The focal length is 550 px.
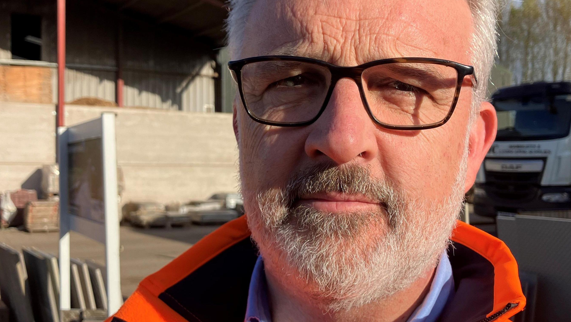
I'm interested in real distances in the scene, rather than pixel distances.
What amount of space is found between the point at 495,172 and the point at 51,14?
1601 cm

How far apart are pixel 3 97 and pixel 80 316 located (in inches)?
676

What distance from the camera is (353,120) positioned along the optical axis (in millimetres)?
1208

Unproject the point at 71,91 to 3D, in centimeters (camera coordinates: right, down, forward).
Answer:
(-773, -253, 2020)

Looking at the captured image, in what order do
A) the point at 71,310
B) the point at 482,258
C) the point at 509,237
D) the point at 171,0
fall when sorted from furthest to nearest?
the point at 171,0
the point at 509,237
the point at 71,310
the point at 482,258

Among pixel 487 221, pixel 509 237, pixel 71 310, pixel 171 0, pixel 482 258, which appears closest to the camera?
pixel 482 258

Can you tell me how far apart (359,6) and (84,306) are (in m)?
4.00

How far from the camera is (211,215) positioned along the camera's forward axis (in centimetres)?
1644

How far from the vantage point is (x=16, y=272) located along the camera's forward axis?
501cm

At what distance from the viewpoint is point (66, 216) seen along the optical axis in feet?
15.6

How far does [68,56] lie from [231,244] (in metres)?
20.3

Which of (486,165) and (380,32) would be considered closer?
(380,32)

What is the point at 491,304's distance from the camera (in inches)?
49.8

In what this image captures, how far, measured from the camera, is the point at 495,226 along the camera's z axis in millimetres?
11877

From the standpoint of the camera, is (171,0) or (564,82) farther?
(171,0)

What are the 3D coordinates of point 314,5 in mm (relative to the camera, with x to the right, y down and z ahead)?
(68, -368, 1304)

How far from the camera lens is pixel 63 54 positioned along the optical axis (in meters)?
16.5

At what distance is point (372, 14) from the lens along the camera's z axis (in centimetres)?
128

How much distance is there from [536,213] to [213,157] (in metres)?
13.1

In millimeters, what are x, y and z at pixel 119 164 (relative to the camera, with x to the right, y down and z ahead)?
(-5144, 104, 17352)

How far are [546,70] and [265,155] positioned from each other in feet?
133

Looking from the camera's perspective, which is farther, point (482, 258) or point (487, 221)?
point (487, 221)

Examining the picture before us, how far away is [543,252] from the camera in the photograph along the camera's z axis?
4645mm
